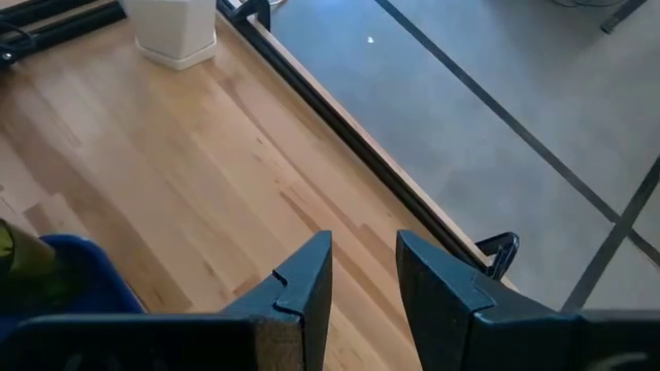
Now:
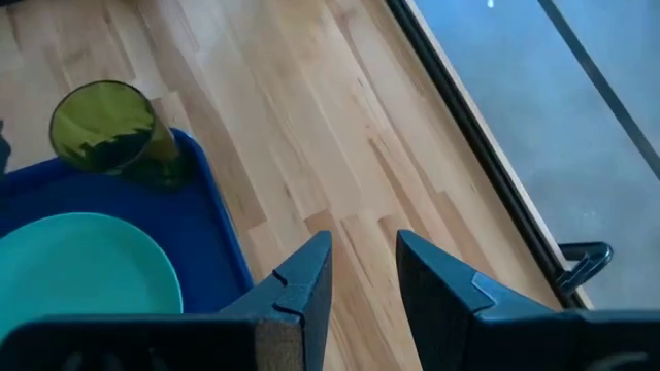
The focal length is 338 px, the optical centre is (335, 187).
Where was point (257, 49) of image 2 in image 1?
[145, 131]
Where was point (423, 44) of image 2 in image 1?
[310, 93]
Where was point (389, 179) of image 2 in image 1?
[309, 227]
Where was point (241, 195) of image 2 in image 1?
[159, 285]
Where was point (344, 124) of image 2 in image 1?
[253, 184]
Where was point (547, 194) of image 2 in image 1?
[463, 193]
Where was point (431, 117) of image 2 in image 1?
[334, 158]
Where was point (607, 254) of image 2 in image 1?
[515, 241]
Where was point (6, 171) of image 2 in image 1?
out of view
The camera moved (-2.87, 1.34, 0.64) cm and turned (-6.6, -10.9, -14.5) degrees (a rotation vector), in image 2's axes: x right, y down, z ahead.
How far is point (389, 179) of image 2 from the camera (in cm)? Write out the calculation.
In image 1: (309, 227)
Lens distortion: small
With the camera's turn undone = (309, 227) rotated by (6.6, 10.9, 14.5) degrees = (369, 189)
Shift in x = 369 - 389 = -20 px
Pixels from centre = 369 - 335 = 34 px
Depth = (focal length * move right - pixels from centre * move ahead) / shift = (338 * (-2.87) - 34 * 0.64) / (-20) = (-970.06 - 21.76) / (-20) = -991.82 / (-20) = 49.6 cm
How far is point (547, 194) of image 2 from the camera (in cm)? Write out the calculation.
In image 1: (463, 193)
Lens distortion: small
With the camera's turn undone = (463, 193) rotated by (6.6, 10.9, 14.5) degrees = (541, 197)
Shift in x = 541 - 547 = -6 px, too small to triangulate
Depth ≈ 144.7 cm
